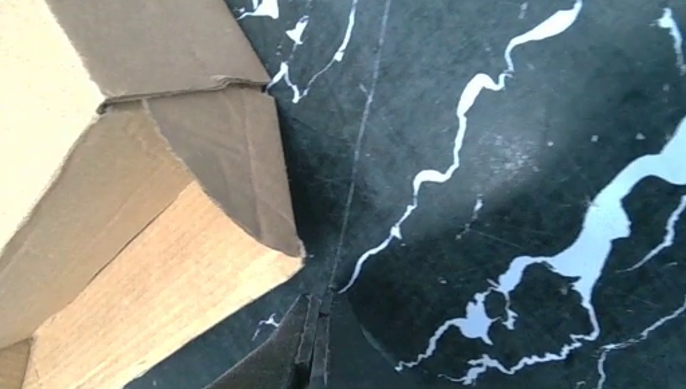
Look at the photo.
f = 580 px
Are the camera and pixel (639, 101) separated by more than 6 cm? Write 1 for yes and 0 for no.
1
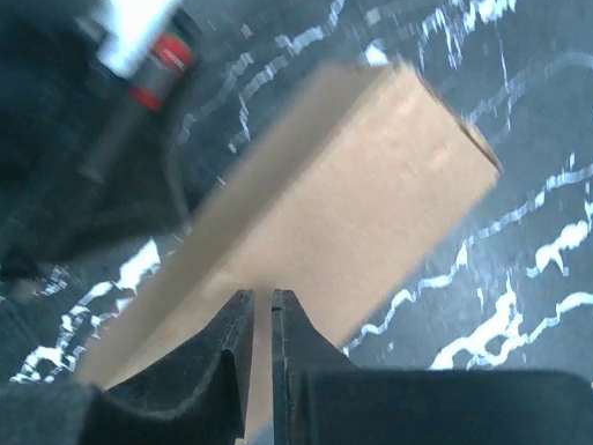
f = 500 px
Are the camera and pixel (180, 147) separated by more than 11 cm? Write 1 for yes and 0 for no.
1
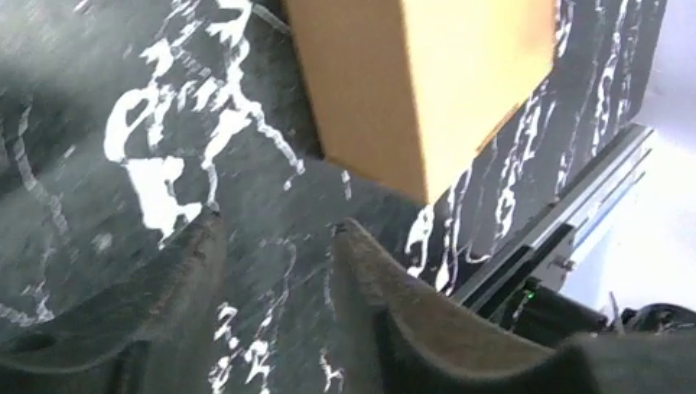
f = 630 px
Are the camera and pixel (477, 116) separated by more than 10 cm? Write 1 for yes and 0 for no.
1
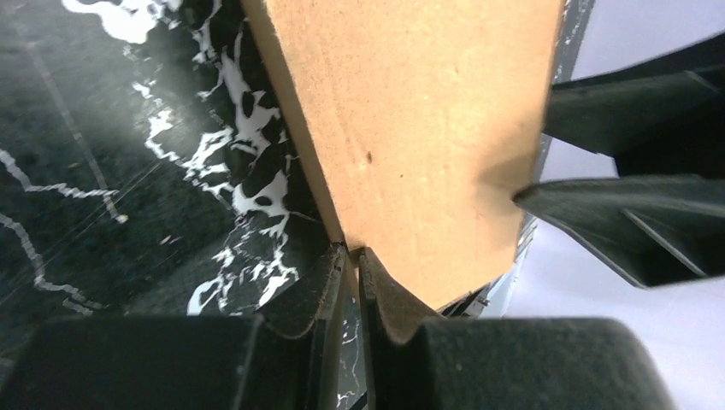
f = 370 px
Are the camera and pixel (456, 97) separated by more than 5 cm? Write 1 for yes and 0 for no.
1
